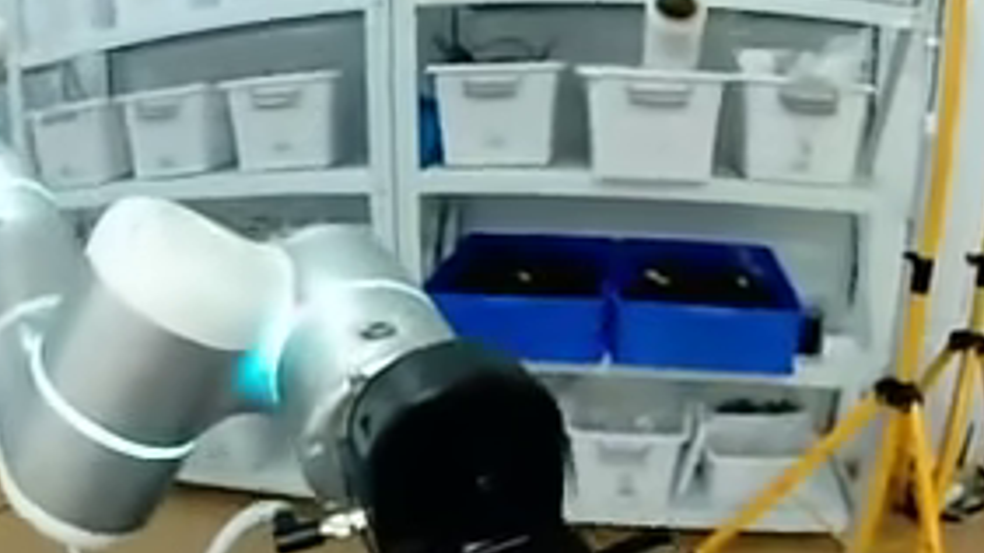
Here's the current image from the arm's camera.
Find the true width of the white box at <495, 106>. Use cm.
About 24.4 centimetres
